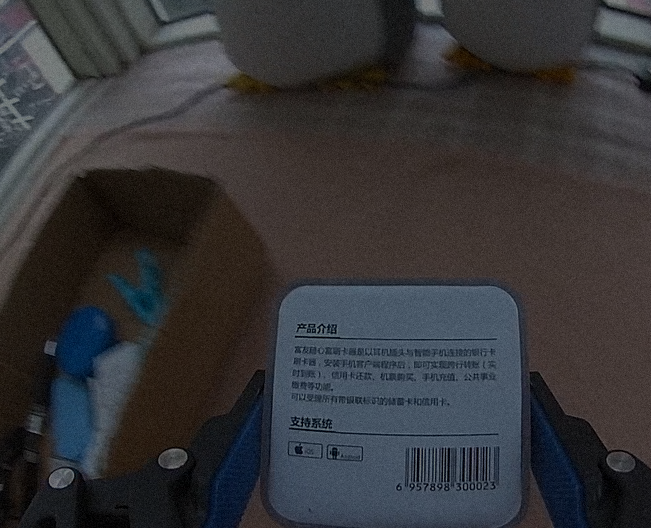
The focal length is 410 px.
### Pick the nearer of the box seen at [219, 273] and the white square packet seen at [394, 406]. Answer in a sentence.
Of the box seen at [219, 273] and the white square packet seen at [394, 406], the lower depth value goes to the white square packet.

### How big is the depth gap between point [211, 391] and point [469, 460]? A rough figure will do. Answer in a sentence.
Seen from the camera, point [211, 391] lies further off than point [469, 460] by about 13 cm.

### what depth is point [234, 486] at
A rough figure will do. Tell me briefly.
The distance between the lens and point [234, 486] is 8 cm.

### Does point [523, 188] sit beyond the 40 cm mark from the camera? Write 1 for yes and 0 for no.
0

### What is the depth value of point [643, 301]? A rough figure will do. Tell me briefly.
Point [643, 301] sits 16 cm from the camera.

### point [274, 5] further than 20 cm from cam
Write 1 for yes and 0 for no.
1

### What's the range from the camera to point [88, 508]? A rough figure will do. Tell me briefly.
The z-distance from the camera to point [88, 508] is 7 cm.

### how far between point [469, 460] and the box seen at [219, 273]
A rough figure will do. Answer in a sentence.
Taking depth into account, point [469, 460] and the box seen at [219, 273] are 15 cm apart.

